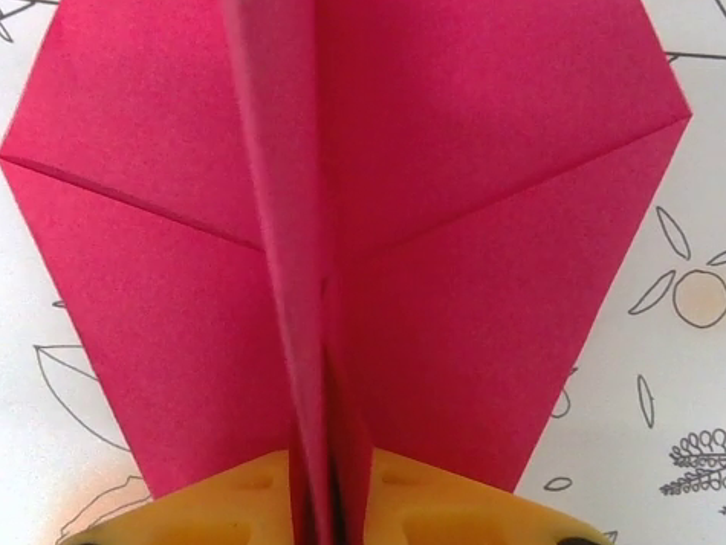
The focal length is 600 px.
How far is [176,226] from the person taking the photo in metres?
0.090

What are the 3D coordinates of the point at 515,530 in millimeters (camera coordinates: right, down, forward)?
(17, 28, 67)

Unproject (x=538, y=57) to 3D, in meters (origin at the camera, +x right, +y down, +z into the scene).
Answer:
(0.026, -0.033, 0.091)

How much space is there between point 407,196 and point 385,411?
0.033 metres

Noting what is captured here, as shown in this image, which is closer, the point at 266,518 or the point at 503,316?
the point at 266,518

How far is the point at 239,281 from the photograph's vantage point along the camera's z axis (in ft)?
0.299

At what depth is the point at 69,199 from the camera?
8.9 cm

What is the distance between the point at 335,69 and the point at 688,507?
90mm

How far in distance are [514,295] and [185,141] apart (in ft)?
0.183

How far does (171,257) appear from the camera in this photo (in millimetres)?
91

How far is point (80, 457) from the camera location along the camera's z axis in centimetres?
9.3

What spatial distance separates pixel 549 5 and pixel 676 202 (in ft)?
0.122

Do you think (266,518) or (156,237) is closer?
(266,518)

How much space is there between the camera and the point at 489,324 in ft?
0.307

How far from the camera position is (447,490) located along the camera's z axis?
76mm

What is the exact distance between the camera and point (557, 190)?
0.304ft

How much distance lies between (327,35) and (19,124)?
50mm

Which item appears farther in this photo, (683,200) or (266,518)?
(683,200)

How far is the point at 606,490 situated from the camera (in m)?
0.100

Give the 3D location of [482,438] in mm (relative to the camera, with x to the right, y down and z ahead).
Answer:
(18, 26, 94)

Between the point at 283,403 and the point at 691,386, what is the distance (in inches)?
2.57
